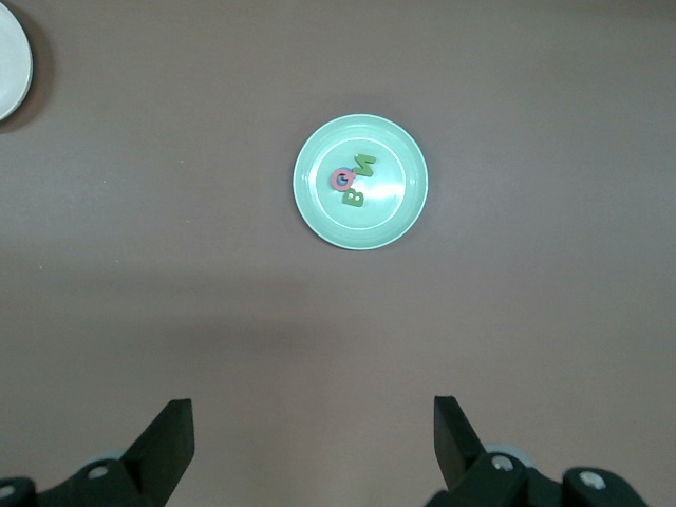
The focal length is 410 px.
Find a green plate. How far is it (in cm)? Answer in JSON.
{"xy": [360, 173], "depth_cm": 61.7}
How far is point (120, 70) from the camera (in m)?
0.612
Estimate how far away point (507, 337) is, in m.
0.641
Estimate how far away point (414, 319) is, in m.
0.639
